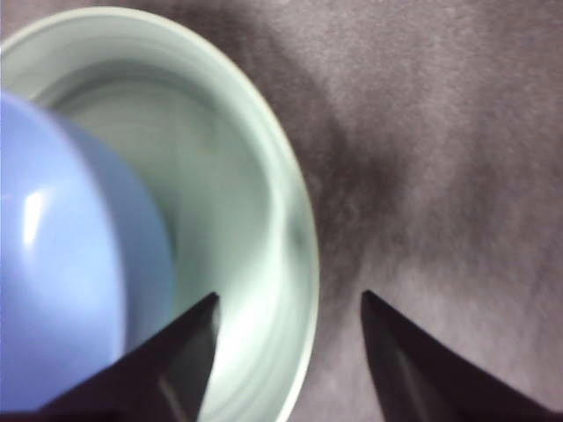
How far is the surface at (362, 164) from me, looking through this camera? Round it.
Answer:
0.15 m
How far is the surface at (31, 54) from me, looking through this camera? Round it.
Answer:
0.18 m
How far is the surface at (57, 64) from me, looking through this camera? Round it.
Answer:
0.19 m
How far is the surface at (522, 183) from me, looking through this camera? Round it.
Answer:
0.13 m
